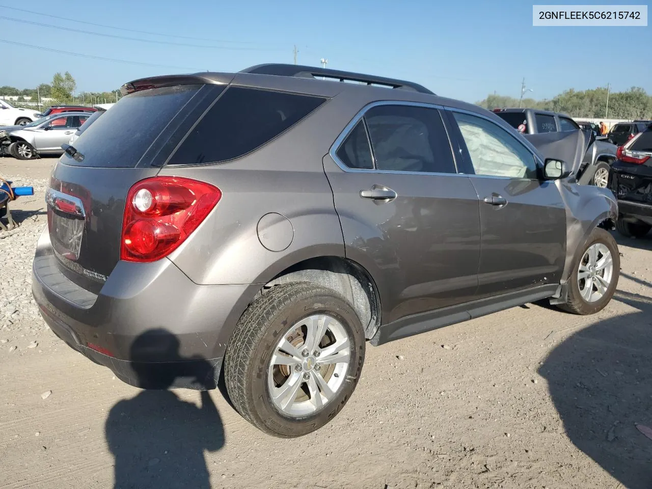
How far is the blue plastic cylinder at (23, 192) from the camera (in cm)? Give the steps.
Opposite edges: (13, 192), (33, 190)
True span: about 28.9 cm
Span in the image = sqrt((33 - 13)^2 + (192 - 190)^2) = 20 px
Focal length: about 510 px
Depth = focal length * true span / span in the image = 510 * 28.9 / 20 = 737.0 cm
